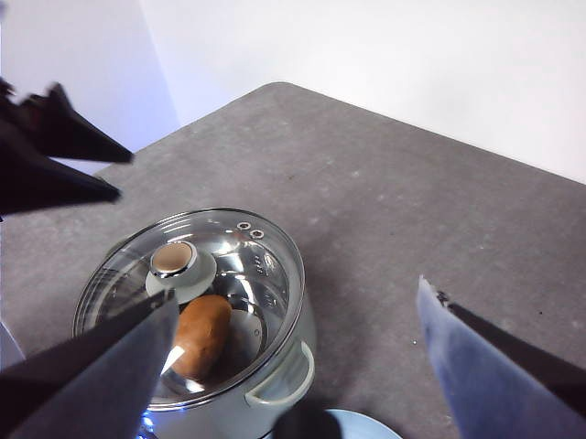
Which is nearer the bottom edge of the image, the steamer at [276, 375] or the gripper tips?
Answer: The steamer at [276, 375]
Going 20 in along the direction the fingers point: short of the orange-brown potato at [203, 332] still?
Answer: No
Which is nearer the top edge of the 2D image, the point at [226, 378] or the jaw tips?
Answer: The jaw tips
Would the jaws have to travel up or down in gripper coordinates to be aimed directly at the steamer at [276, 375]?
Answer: down
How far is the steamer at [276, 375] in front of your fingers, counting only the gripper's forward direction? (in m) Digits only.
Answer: 0.186
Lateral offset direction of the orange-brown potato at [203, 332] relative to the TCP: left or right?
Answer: left
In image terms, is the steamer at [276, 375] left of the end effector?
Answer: Yes
